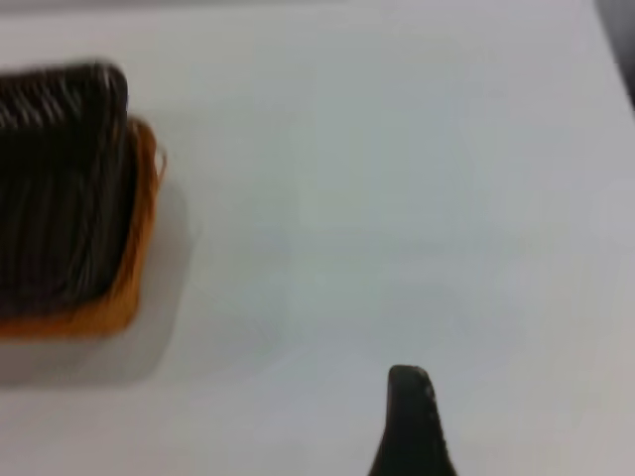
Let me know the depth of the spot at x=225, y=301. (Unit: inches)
Approximately 20.7 in
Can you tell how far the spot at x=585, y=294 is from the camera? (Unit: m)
Approximately 0.511 m
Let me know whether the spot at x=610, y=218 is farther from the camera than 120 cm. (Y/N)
N
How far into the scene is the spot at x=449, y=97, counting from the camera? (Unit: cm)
Approximately 62.7 cm
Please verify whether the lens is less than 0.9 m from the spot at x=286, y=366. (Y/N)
Y
